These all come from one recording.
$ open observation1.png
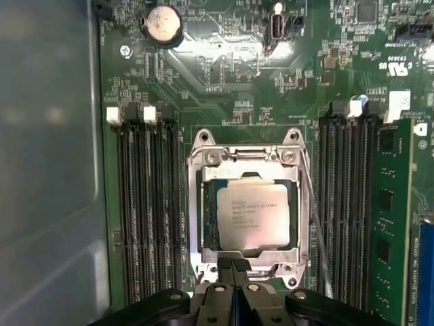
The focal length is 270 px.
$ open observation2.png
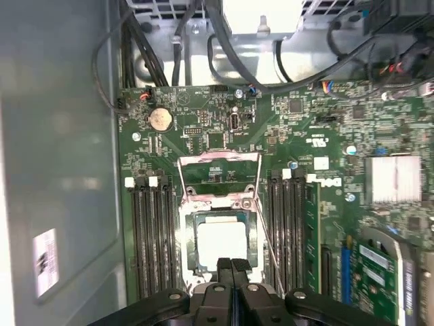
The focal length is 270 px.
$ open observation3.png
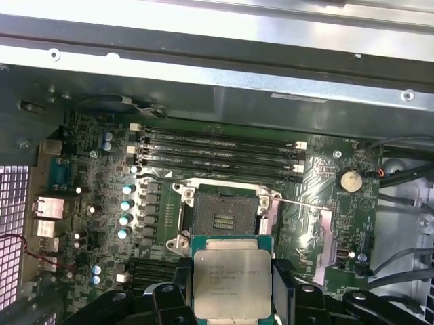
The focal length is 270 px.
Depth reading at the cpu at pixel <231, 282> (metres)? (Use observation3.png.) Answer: 0.148 metres
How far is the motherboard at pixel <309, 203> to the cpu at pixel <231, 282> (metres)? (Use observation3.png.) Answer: 0.136 metres
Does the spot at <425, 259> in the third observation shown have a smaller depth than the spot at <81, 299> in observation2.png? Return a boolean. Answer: false
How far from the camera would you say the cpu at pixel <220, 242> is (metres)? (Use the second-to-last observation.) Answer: 0.244 metres
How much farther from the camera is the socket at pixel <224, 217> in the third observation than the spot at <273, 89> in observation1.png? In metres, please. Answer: 0.085 metres
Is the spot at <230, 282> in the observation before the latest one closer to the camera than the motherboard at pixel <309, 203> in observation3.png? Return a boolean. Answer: true
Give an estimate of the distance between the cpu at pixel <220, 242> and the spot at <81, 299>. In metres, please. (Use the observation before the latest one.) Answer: 0.117 metres
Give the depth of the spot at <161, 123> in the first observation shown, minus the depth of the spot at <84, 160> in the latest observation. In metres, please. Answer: -0.098 metres
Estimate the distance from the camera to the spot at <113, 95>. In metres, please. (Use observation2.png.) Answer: 0.240 metres
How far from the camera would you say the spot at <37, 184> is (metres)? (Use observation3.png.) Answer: 0.229 metres
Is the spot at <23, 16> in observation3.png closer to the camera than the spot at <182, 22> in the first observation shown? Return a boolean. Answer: true
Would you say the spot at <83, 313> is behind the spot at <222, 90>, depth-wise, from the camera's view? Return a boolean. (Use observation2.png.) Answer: false
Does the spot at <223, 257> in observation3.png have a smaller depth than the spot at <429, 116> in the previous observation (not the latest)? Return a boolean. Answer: true
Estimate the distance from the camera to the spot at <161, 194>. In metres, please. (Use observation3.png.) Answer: 0.255 metres
